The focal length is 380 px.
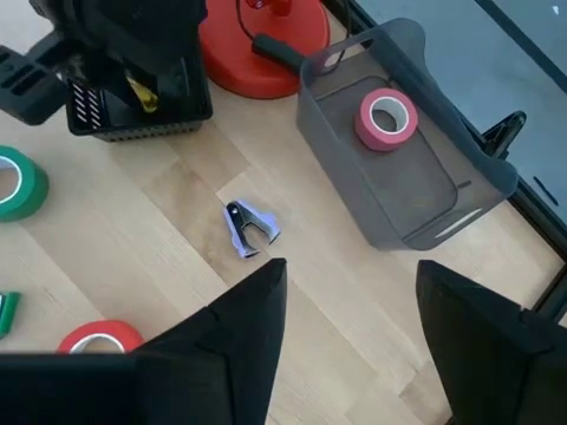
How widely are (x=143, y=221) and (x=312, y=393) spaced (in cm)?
22.1

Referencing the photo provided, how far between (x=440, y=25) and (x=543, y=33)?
513 mm

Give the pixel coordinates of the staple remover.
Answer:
(239, 226)

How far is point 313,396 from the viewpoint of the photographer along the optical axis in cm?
34.8

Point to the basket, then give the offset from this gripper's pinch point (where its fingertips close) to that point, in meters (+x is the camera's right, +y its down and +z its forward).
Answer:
(138, 109), offset (-0.158, -0.116, 0.271)

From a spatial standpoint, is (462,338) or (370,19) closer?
(462,338)

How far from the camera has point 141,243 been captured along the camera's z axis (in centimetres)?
36.1

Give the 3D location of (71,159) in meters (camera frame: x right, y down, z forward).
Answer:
(-0.193, -0.048, 0.370)

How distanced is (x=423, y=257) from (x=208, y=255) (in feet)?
0.715

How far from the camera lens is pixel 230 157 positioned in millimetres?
389

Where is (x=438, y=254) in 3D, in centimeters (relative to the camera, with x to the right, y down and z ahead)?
(16.5, 4.4, 39.3)

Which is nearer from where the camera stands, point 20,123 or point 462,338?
point 462,338

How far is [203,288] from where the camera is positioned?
1.176ft

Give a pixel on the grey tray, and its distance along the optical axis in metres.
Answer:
[416,189], 0.404 metres

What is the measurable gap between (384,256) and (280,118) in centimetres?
18.0

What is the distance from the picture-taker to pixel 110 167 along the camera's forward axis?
373mm

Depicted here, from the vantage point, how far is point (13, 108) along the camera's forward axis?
24.6 centimetres

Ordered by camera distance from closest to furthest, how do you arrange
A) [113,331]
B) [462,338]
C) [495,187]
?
1. [462,338]
2. [113,331]
3. [495,187]

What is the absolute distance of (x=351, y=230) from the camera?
1.271ft

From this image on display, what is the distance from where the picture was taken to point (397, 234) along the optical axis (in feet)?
1.003
